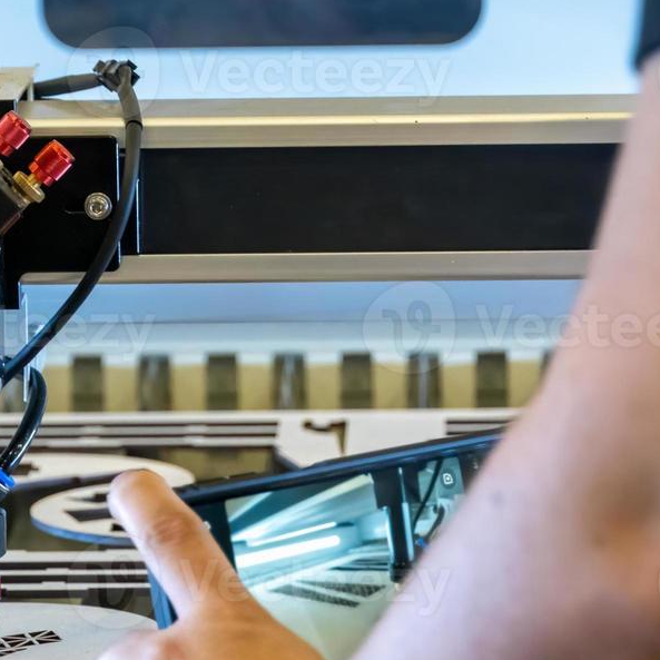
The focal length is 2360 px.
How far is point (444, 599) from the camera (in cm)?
51.9
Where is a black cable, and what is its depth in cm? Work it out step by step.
Position in the image: (102, 256)
Opposite edges: (11, 472), (128, 63)
Apparent size = √((128 − 11)² + (472 − 63)²) = 425 px
Physical size ≈ 12.9 cm
Depth = focal length × physical size / apparent size = 2360 × 12.9 / 425 = 71.6 cm
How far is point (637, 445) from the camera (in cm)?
48.6
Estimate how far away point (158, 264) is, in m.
0.74
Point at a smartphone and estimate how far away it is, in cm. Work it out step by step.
Position in the image: (335, 532)
Opposite edges: (155, 604), (499, 437)
Apparent size = √((499 − 155)² + (604 − 437)²) = 382 px
Physical size ≈ 12.7 cm
Depth = focal length × physical size / apparent size = 2360 × 12.7 / 382 = 78.5 cm
